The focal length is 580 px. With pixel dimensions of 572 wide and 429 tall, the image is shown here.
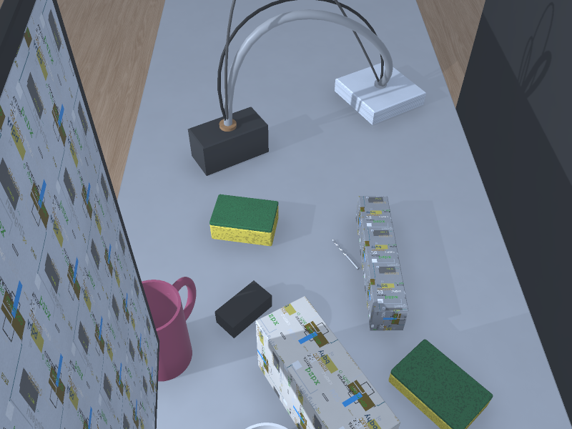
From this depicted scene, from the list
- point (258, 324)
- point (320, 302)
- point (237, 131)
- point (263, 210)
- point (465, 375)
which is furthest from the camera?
point (237, 131)

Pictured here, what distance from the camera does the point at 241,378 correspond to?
66.8 cm

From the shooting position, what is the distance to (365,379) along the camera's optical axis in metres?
0.563

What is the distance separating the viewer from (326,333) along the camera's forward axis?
23.50 inches

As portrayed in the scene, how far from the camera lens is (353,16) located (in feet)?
4.051

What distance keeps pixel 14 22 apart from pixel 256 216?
1.881 ft

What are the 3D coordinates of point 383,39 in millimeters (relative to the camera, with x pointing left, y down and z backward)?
(-199, -356, -1171)

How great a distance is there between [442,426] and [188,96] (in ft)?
2.284

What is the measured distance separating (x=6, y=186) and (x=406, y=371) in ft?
1.752

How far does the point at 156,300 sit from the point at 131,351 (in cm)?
26.0

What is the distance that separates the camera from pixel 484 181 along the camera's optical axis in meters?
1.498

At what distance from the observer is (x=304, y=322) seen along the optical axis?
605 millimetres

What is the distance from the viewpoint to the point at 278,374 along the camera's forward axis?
2.003 ft

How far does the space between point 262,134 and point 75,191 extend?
621 millimetres

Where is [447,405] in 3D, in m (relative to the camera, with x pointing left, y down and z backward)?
(-0.175, 0.206, -0.620)

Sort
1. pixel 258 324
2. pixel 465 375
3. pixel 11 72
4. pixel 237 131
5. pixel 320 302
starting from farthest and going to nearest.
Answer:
pixel 237 131 → pixel 320 302 → pixel 465 375 → pixel 258 324 → pixel 11 72

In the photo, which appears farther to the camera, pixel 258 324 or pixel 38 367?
pixel 258 324

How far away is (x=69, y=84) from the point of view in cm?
29.8

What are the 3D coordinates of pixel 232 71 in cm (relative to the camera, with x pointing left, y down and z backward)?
(7.5, -20.2, -81.6)

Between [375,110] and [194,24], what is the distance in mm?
473

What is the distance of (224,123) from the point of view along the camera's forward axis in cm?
87.8
